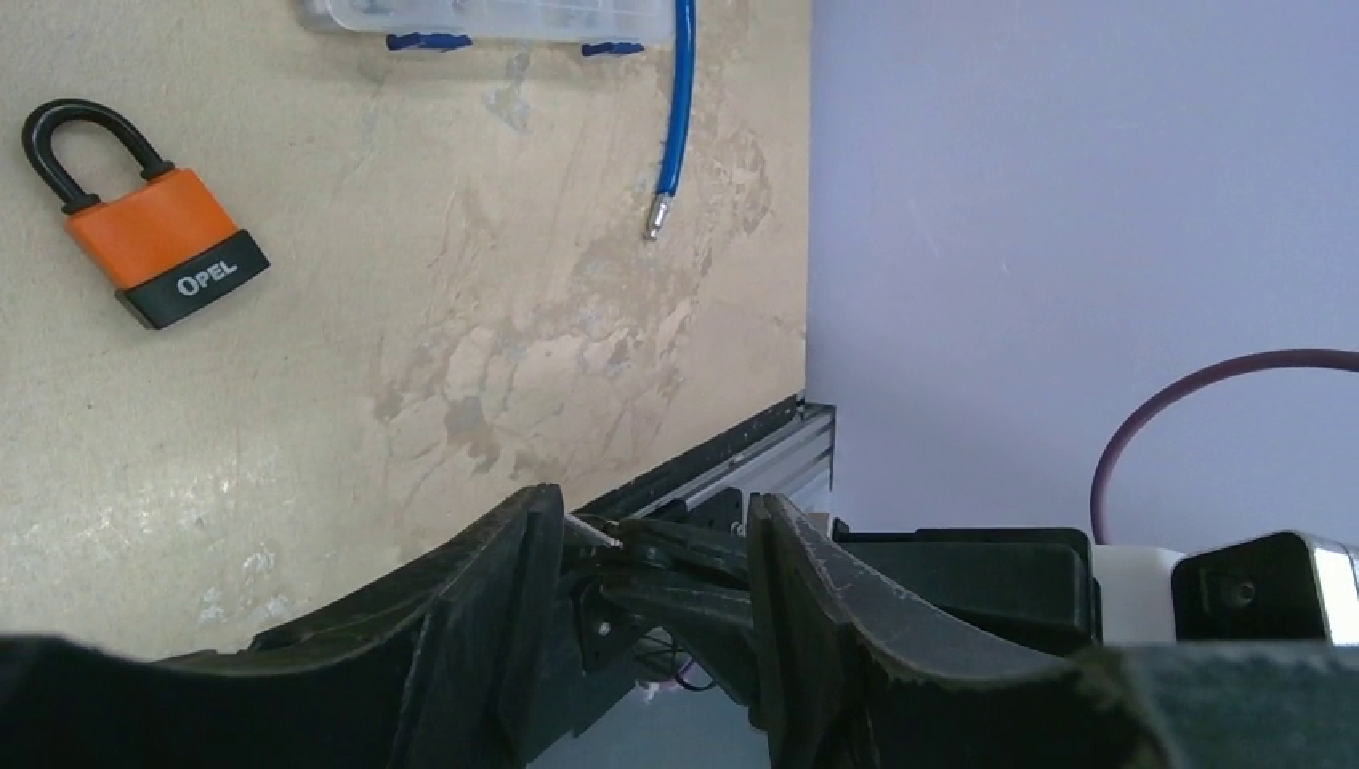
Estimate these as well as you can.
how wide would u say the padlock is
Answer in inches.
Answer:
1.5
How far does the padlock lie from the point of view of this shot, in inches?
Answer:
9.2
